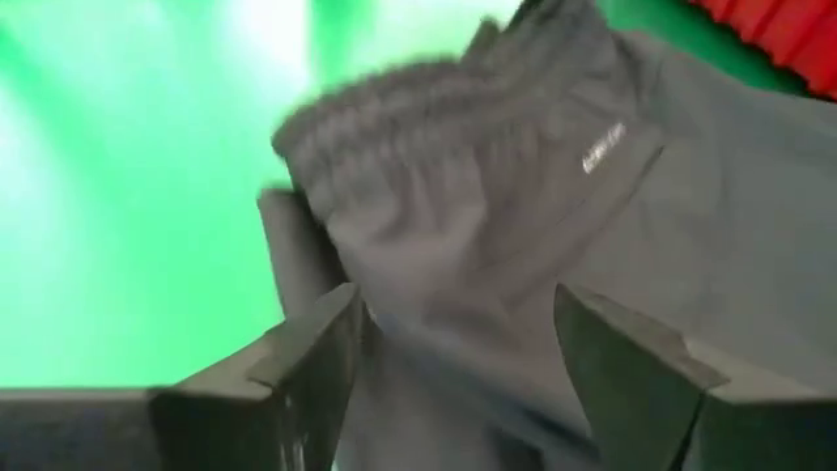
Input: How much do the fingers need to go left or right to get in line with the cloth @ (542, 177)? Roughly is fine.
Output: right 67 mm
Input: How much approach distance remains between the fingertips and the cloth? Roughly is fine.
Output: ~166 mm
